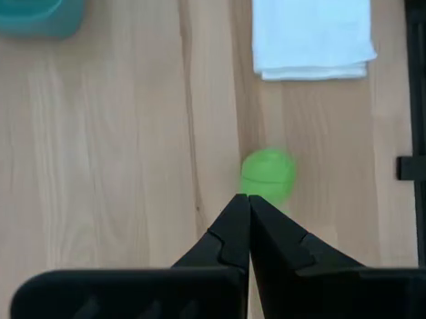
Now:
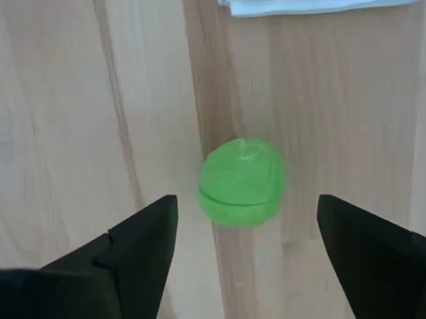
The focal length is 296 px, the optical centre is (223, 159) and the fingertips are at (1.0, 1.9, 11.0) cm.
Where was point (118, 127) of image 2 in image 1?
[189, 141]
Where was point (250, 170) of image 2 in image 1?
[274, 163]
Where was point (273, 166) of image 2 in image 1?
[288, 162]
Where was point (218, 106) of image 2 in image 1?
[250, 132]
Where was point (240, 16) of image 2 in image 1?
[266, 80]
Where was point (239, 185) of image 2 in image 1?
[267, 171]
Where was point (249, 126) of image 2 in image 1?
[270, 145]
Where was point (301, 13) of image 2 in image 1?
[301, 79]
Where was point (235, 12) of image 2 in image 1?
[264, 77]
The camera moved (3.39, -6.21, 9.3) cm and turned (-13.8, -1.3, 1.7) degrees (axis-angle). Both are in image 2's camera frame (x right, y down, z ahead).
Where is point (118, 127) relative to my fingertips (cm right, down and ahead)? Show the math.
In image 1: (189, 141)
Lens distortion: small
With the camera's turn undone = (189, 141) rotated by (13.8, 1.3, -1.7) degrees = (193, 68)
Shift in x = 193 − 118 = 75 px
Pixels from centre = 193 − 223 = -30 px
Depth = (focal length × move right − pixels from centre × move ahead) ÷ shift = (296 × 3.39 − (-30) × 9.3) ÷ 75 = (1003.44 − (-279)) ÷ 75 = 1282.44 ÷ 75 = 17.1 cm
Right of the camera = (x − centre x) × depth ÷ focal length = (118 − 223) × 17.1 ÷ 296 = -6.1 cm
Down from the camera = (y − centre y) × depth ÷ focal length = (127 − 159) × 17.1 ÷ 296 = -1.8 cm
Offset = (right, down, depth) − fingertips = (-6.1, -1.8, 17.1) − (1.0, 1.9, 11.0) = (-7.1, -3.7, 6.1) cm
Between the fingers? no
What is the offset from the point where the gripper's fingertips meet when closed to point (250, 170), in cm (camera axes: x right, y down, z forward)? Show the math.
In image 1: (274, 163)
Lens distortion: small
With the camera's turn undone = (274, 163) rotated by (13.8, 1.3, -1.7) degrees = (281, 89)
Shift in y = 89 − 170 = -81 px
Pixels from centre = 89 − 159 = -70 px
Depth = (focal length × move down − pixels from centre × move ahead) ÷ shift = (296 × (-6.21) − (-70) × 9.3) ÷ (-81) = (-1838.16 − (-651)) ÷ (-81) = -1187.16 ÷ (-81) = 14.7 cm
Right of the camera = (x − centre x) × depth ÷ focal length = (250 − 223) × 14.7 ÷ 296 = 1.3 cm
Down from the camera = (y − centre y) × depth ÷ focal length = (170 − 159) × 14.7 ÷ 296 = 0.5 cm
Offset = (right, down, depth) − fingertips = (1.3, 0.5, 14.7) − (1.0, 1.9, 11.0) = (0.3, -1.4, 3.7) cm
Between the fingers? no
